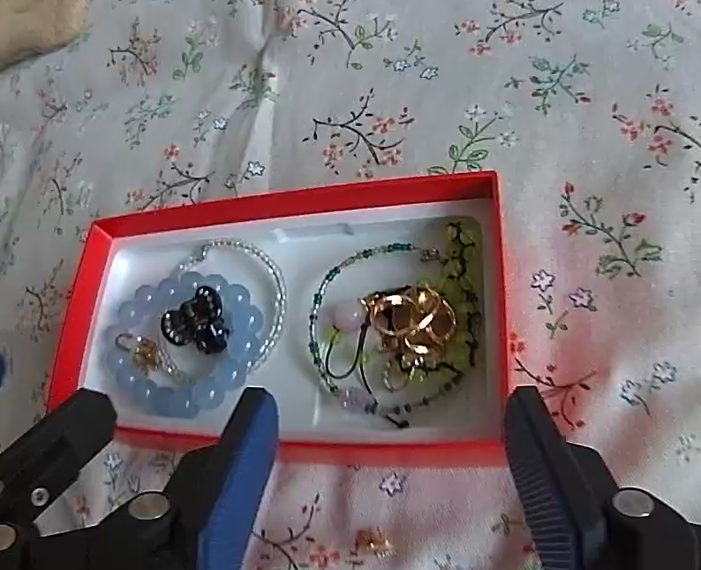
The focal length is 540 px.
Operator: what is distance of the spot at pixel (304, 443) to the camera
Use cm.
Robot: Looks like 17.4 cm.
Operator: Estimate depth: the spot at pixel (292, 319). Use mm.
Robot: It's about 213 mm away.
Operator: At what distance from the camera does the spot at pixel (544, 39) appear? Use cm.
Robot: 26.8 cm, roughly.
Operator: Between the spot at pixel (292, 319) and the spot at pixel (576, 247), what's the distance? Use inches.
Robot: Approximately 5.0 in.
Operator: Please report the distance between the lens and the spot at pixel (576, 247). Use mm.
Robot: 225 mm from the camera.
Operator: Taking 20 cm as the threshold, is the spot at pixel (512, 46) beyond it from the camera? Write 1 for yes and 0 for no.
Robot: 1
